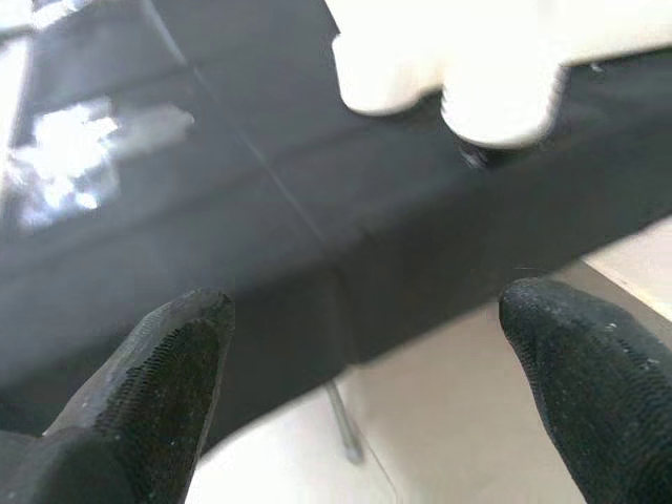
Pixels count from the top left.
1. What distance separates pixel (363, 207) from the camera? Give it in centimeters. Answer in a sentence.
In this image, the depth of pixel (363, 207) is roughly 20.3 cm.
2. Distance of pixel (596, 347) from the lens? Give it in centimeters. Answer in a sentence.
The z-distance from the camera to pixel (596, 347) is 7.0 cm.
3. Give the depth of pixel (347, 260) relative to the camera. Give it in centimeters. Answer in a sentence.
The range from the camera to pixel (347, 260) is 19.3 cm.
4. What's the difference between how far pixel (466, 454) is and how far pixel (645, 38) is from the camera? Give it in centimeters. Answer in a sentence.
The depth gap between pixel (645, 38) and the farther pixel (466, 454) is 59.1 cm.
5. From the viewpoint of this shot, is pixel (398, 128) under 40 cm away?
yes
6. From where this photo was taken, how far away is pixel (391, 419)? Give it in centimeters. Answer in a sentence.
The depth of pixel (391, 419) is 91.0 cm.
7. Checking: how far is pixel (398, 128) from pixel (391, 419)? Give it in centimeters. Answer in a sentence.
A straight line from pixel (398, 128) to pixel (391, 419) would be 79.3 cm long.
